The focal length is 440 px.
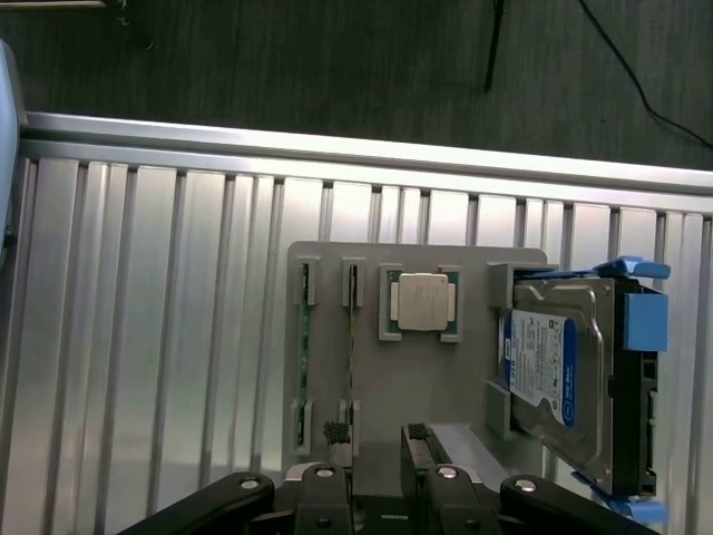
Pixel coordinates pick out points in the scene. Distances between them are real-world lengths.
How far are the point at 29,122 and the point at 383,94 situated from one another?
1003mm

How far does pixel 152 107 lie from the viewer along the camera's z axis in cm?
118.5

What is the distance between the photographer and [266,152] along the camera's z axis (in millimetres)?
360

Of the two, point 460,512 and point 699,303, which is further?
point 699,303

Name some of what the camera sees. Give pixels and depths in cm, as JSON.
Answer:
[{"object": "matt grey plastic tray", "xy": [445, 391], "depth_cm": 34.7}]

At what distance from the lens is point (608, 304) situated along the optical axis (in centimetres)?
20.7

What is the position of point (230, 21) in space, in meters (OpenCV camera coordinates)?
(-0.349, -0.699, 1.210)

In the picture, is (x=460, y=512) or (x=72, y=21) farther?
(x=72, y=21)

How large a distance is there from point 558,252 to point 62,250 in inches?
15.86

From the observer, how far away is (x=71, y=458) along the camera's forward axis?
34.4cm

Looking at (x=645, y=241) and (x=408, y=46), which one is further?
(x=408, y=46)

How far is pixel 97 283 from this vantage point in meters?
0.350

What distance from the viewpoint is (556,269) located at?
0.317 meters

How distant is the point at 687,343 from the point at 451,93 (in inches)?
40.59

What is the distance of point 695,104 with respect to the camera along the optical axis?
1.270 meters

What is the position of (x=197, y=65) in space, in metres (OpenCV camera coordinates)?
(-0.434, -0.571, 1.198)

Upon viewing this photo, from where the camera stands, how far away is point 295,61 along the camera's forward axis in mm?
1208

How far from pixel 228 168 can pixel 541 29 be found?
1264 millimetres
